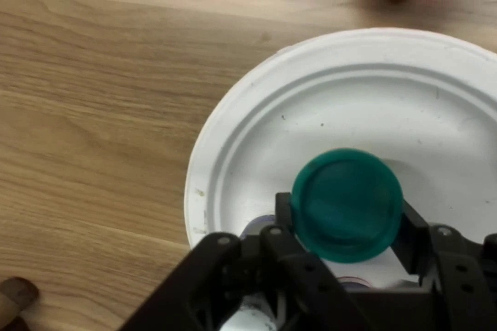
is the white plate @ (x=424, y=119) down or up from the teal-lidded green tub @ (x=347, y=207) in the frame
Format: JSON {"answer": "up"}
Is the width of the teal-lidded green tub @ (x=347, y=207) smaller than 2.4 cm? Format: JSON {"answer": false}
right or left: where does the white plate @ (x=424, y=119) have to go to get to the teal-lidded green tub @ (x=347, y=207)? Format: JSON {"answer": "left"}
